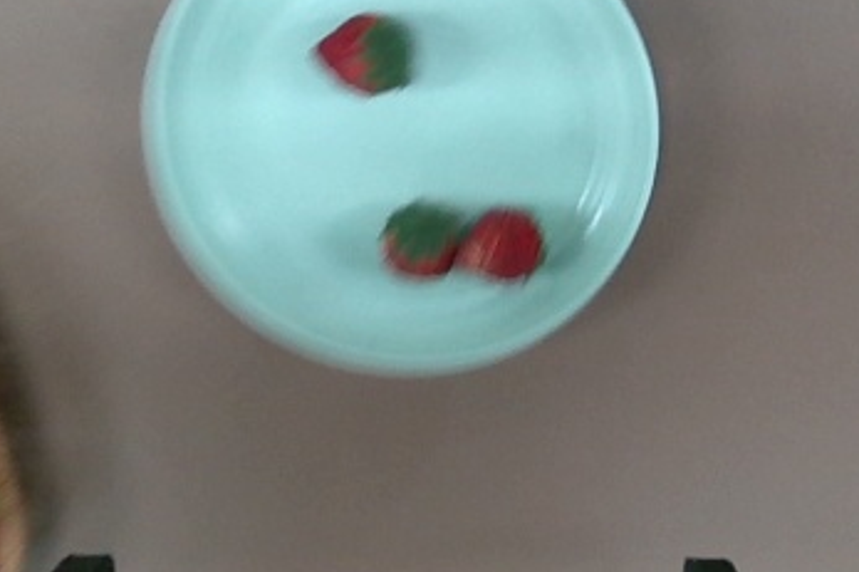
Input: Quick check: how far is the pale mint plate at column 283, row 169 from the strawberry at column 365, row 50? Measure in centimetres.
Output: About 6.9 cm apart.
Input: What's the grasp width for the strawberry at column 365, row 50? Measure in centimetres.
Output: Close to 3.5 cm.
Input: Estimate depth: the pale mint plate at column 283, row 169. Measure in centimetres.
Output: The camera is 39.6 cm from the pale mint plate at column 283, row 169.
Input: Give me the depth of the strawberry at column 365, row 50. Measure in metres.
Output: Depth: 0.357 m.
